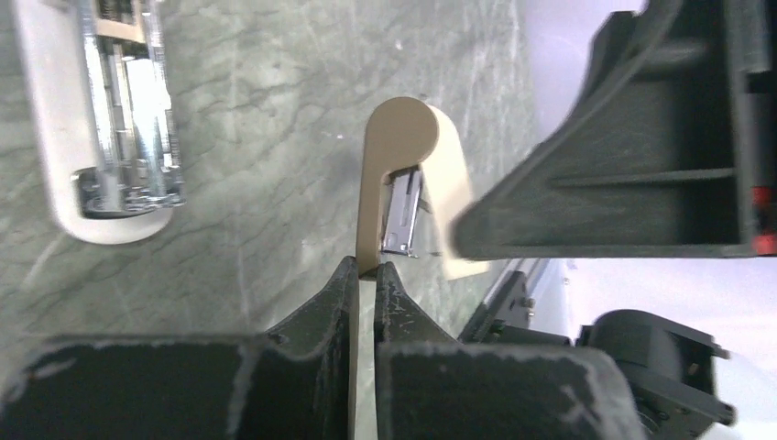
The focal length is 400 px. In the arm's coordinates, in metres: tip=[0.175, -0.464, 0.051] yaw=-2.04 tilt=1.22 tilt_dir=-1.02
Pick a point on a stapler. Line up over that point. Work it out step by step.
Stapler: pixel (90, 40)
Going straight down, the gripper lands at: (292, 263)
Error right in the image ~ -0.085 m
Error up in the image ~ 0.058 m
Image right, in the arm's axes = (cos(yaw), sin(yaw)) = (cos(-2.04), sin(-2.04)) = (-0.452, -0.892)
Image up, in the arm's axes = (-sin(yaw), cos(yaw)) = (0.892, -0.452)
Move = error right * image right + error up * image up = -0.085 * (-0.452, -0.892) + 0.058 * (0.892, -0.452) = (0.090, 0.050) m
New position = tip + move = (0.175, -0.464) + (0.090, 0.050) = (0.265, -0.414) m
Length of the move = sqrt(0.090**2 + 0.050**2) = 0.103 m
Already lined up (within 0.02 m)? 0.103 >= 0.02, so no
